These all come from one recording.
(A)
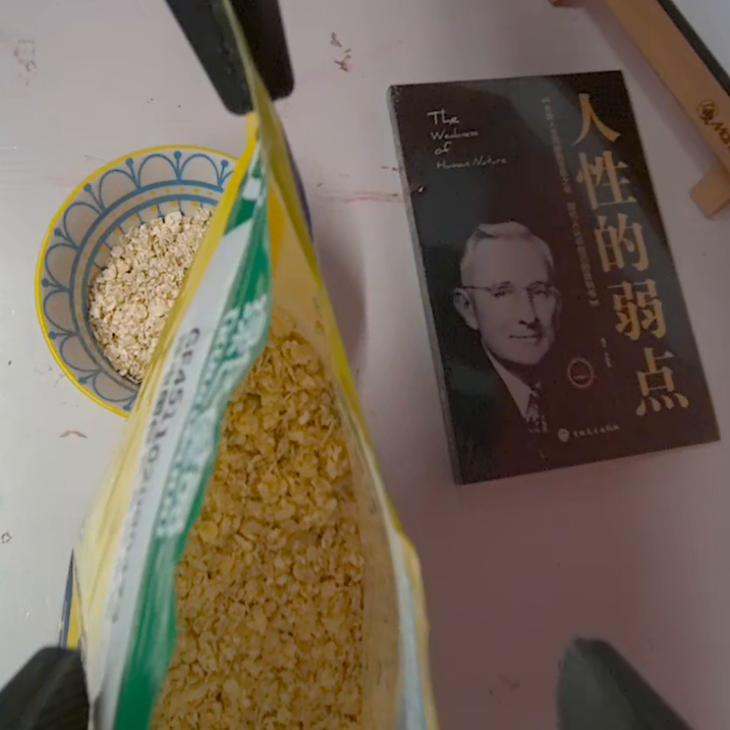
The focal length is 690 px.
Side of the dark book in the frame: right.
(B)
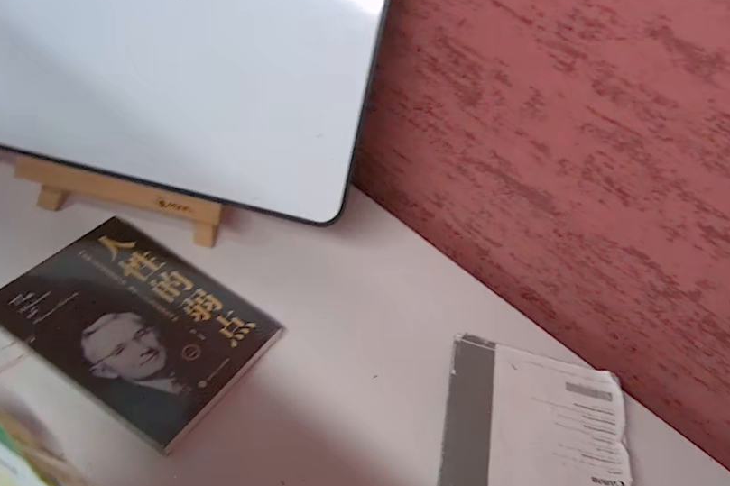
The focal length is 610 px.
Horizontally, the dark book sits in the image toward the left.
